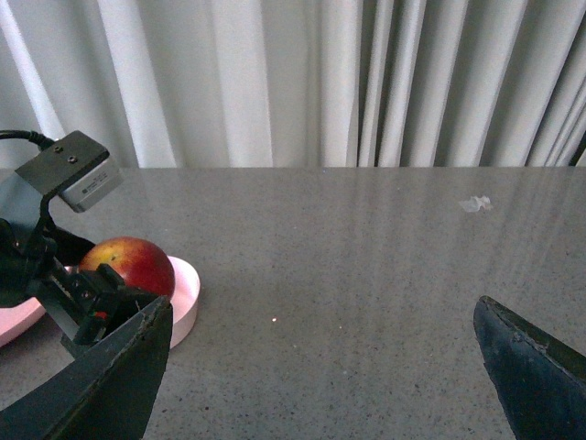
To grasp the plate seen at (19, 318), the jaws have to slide left.
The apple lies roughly 25 centimeters from the fingertips.
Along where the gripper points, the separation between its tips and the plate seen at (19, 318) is 19 centimeters.
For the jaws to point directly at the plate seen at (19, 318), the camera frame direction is down.
